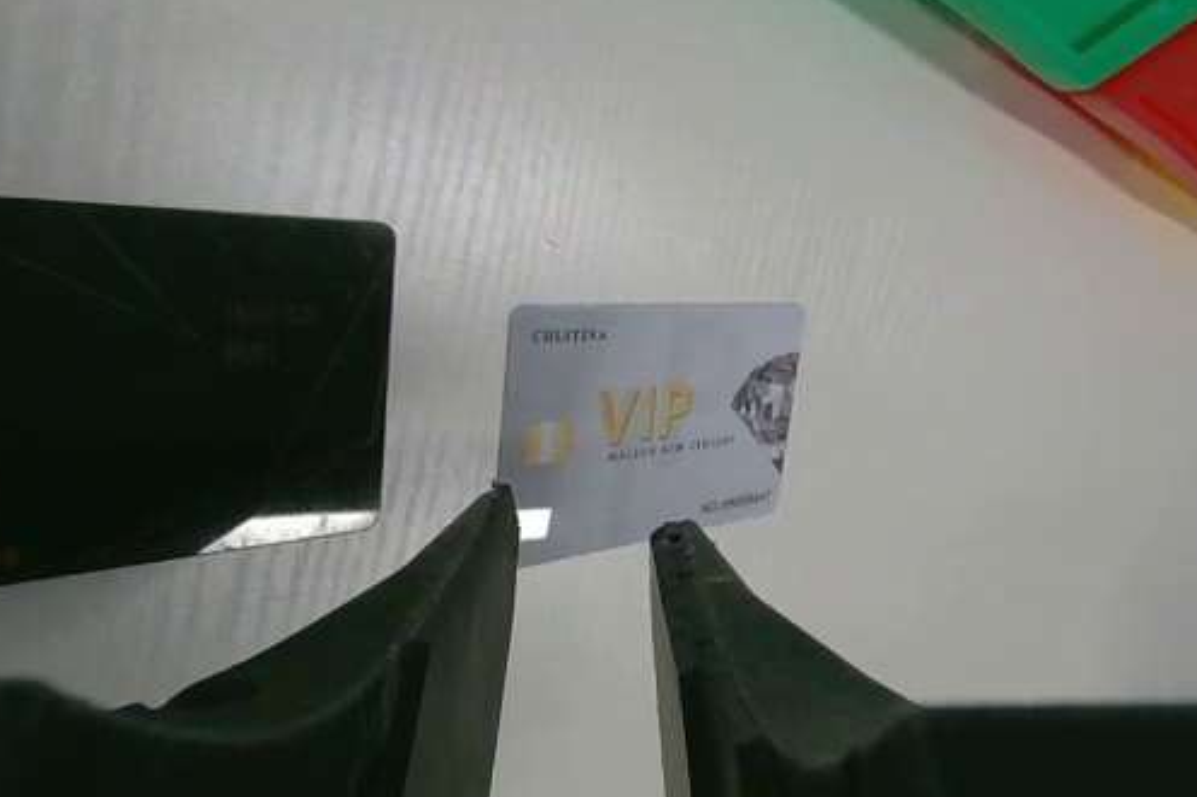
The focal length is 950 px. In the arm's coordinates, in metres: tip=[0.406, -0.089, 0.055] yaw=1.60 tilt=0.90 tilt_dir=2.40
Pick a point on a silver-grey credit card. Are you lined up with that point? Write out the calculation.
Silver-grey credit card: at (647, 411)
Where the gripper would land if lowered straight down: (454, 479)
Offset right in the picture ≈ 0.048 m
Offset up in the picture ≈ 0.005 m
Picture right, in the arm's axes = (cos(yaw), sin(yaw)) = (cos(1.60), sin(1.60)) = (-0.029, 1.000)
Picture up, in the arm's axes = (-sin(yaw), cos(yaw)) = (-1.000, -0.029)
Move = offset right · picture right + offset up · picture up = 0.048 · (-0.029, 1.000) + 0.005 · (-1.000, -0.029) = (-0.006, 0.048) m
Goal = tip + move = (0.406, -0.089) + (-0.006, 0.048) = (0.400, -0.041) m
Distance to move = √((-0.006)² + 0.048²) = 0.048 m
Lined up (within 0.02 m)? 0.048 ≥ 0.02, so no
